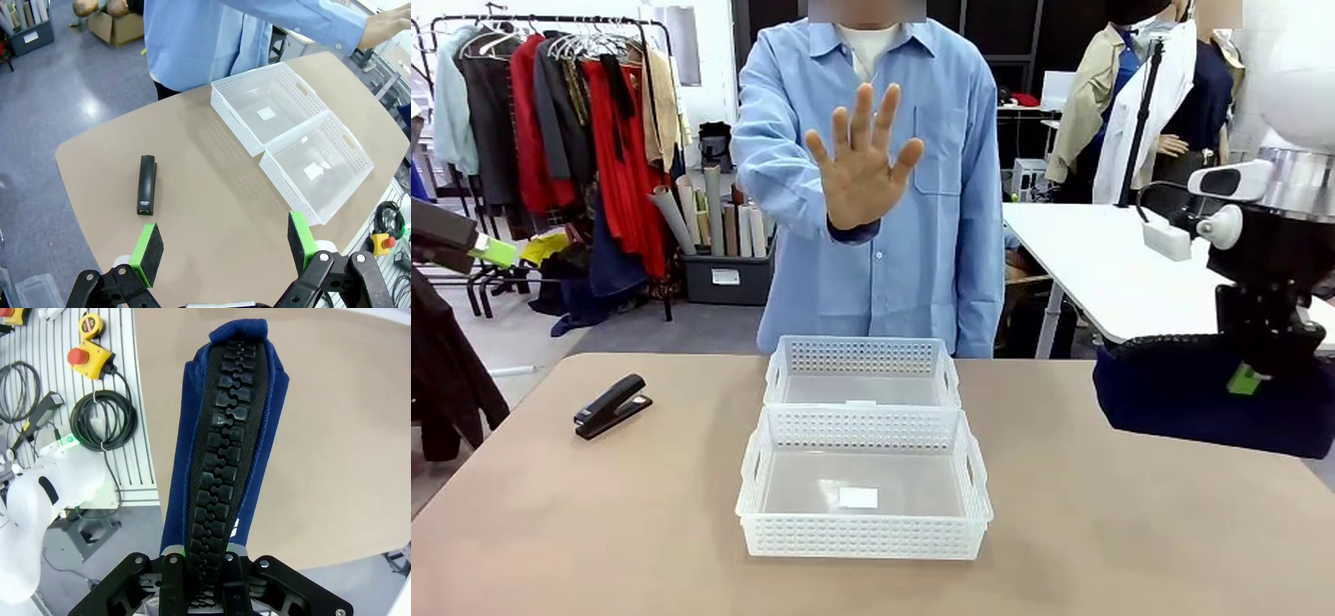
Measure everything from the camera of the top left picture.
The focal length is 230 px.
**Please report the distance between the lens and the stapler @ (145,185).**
Its depth is about 17.2 inches.

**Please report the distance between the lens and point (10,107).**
Its depth is about 59.6 inches.

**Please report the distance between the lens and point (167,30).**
Its depth is about 21.0 inches.

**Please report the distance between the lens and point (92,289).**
Its depth is about 3.3 inches.

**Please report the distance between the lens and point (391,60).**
Its depth is about 48.1 inches.

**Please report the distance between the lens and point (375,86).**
Its depth is about 102.8 inches.

